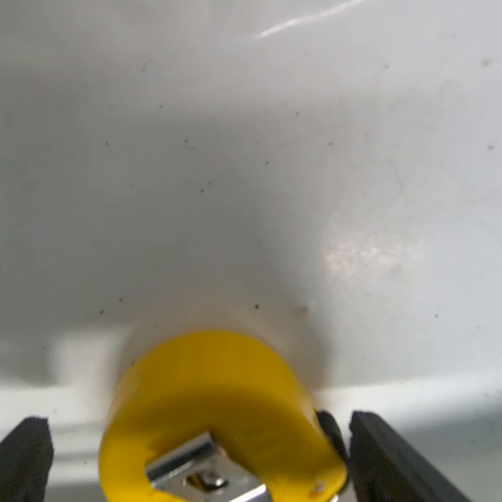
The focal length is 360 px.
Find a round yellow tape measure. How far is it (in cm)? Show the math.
Position in the image: (215, 440)
Edges: (109, 423), (318, 423)
Span in the image = 318 − 109 = 209 px
Physical span ≈ 5.0 cm
Depth = focal length × physical span ÷ span in the image = 360 × 5.0 ÷ 209 = 8.6 cm
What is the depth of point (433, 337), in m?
0.099
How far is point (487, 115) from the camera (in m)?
0.077
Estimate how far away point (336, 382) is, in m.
0.105
